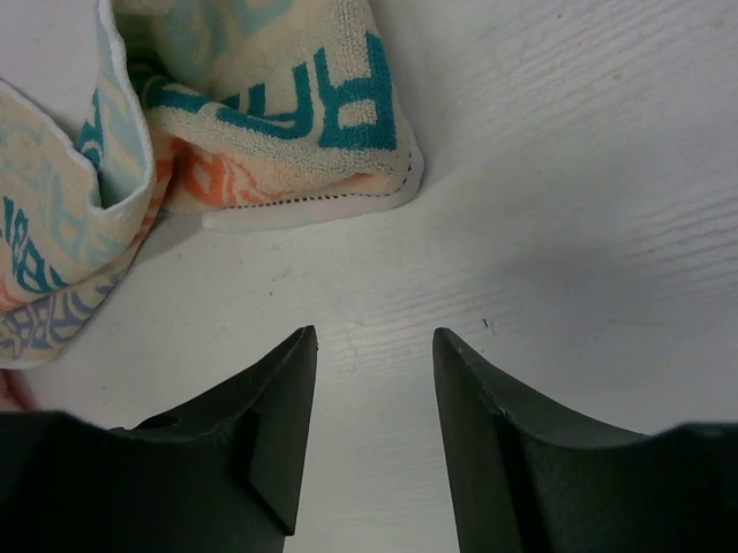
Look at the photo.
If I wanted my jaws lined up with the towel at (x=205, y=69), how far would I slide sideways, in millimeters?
Best guess: 74 mm left.
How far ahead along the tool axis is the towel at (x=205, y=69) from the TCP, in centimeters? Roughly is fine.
11 cm or so.
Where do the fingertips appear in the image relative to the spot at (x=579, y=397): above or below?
The fingertips appear above the spot at (x=579, y=397) in the image.
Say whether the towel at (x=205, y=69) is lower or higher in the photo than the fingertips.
In the photo, the towel at (x=205, y=69) appears higher than the fingertips.
